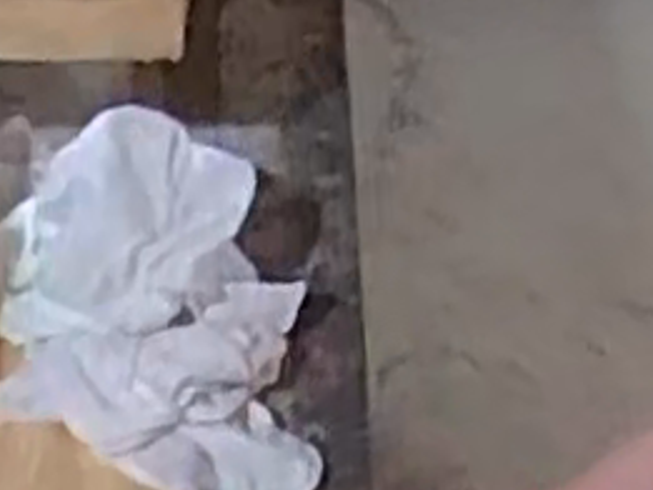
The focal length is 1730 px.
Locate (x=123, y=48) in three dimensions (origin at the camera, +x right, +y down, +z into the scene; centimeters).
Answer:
(-9.2, -8.9, 79.5)

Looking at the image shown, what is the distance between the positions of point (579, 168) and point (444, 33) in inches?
11.28

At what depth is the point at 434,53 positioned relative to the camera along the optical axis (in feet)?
7.090

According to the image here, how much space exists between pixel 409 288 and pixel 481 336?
101mm

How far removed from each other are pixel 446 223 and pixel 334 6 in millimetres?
948

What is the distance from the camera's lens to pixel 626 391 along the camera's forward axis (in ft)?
5.737

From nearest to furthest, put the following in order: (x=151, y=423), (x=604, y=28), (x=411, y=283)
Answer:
(x=151, y=423) < (x=411, y=283) < (x=604, y=28)

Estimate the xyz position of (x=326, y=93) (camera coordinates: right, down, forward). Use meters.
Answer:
(0.000, -0.082, 0.955)

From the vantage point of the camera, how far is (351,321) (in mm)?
831

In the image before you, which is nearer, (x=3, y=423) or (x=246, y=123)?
(x=3, y=423)

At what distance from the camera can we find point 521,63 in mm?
2152

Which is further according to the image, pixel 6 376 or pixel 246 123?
pixel 246 123

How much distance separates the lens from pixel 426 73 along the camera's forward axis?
83.82 inches

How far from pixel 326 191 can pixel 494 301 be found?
98.5cm

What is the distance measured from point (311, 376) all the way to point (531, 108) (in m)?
1.333

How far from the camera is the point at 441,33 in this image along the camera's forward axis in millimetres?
2180

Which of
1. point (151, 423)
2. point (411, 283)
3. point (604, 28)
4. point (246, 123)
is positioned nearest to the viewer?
point (151, 423)

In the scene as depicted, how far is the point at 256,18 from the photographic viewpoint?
0.997m

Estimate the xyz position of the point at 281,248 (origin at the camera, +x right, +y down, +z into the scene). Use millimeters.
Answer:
(-22, 2, 852)

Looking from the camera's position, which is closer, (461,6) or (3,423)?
(3,423)

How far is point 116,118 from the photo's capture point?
77.6 cm

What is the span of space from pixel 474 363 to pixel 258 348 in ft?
3.283

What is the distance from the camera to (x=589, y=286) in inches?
73.45
